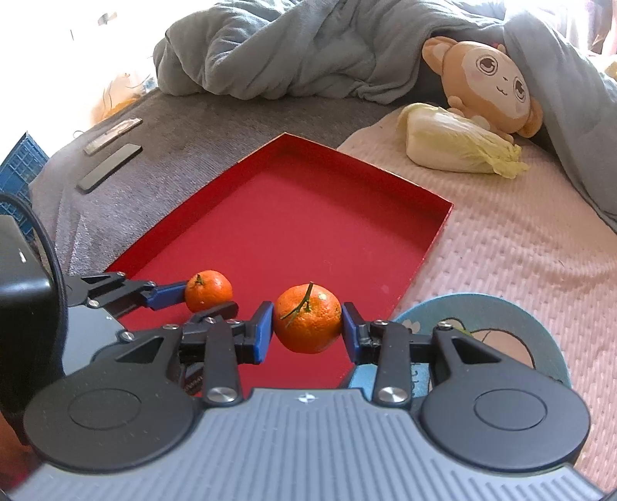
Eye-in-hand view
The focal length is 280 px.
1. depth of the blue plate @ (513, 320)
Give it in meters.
0.200 m.
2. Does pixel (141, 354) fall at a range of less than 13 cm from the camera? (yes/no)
Yes.
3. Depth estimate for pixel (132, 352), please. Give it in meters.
0.070 m.
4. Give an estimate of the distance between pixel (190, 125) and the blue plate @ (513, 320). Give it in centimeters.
61.0 cm.
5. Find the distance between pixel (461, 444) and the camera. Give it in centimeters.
3.8 cm.
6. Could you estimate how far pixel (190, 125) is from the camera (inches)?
20.5 in.
